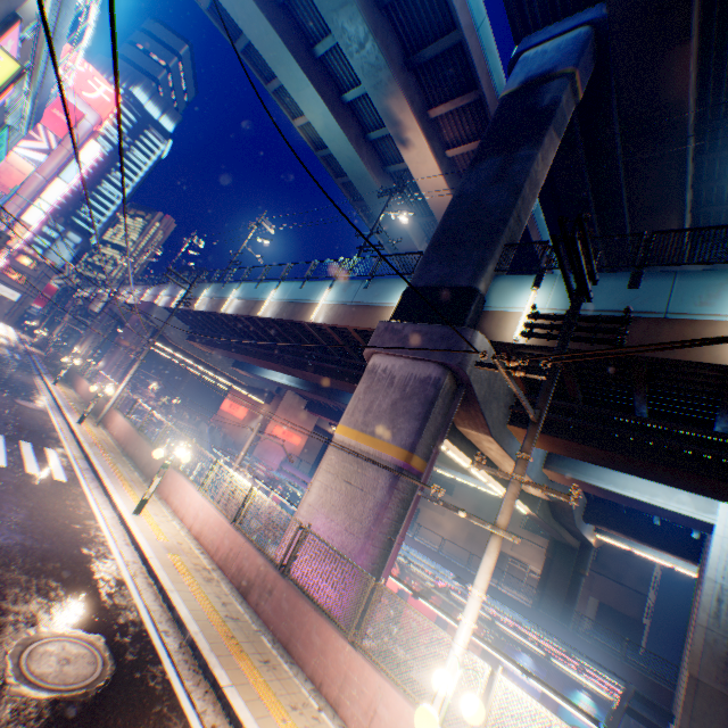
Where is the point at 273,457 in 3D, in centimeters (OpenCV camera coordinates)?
(-1101, 1142, 4431)

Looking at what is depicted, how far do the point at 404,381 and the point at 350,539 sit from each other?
4.85m

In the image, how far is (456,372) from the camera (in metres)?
11.0

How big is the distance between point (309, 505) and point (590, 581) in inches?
1676

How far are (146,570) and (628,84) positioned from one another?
25.6 metres

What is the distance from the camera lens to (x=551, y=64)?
15.7 m

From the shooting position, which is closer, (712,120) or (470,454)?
(470,454)

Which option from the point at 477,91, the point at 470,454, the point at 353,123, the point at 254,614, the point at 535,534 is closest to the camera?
the point at 254,614

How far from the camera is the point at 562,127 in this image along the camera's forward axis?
1495cm

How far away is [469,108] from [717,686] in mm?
26984

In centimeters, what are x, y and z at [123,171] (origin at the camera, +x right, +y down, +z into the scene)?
(-311, -249, 471)

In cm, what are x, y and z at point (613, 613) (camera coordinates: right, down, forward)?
(2896, 2896, 4222)

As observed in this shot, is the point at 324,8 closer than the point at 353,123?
Yes

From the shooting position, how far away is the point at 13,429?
13492 mm

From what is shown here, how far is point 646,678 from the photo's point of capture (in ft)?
65.3

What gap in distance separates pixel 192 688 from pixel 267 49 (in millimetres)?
28453

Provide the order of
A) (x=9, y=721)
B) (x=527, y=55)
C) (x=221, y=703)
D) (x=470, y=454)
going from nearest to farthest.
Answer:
(x=9, y=721)
(x=221, y=703)
(x=470, y=454)
(x=527, y=55)

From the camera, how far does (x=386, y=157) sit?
86.7ft

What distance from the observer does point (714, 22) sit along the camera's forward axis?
48.1ft

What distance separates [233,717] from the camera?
5566mm

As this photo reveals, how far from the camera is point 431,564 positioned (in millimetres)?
22531

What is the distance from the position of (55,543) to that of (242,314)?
16553mm

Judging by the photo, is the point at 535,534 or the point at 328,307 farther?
the point at 535,534
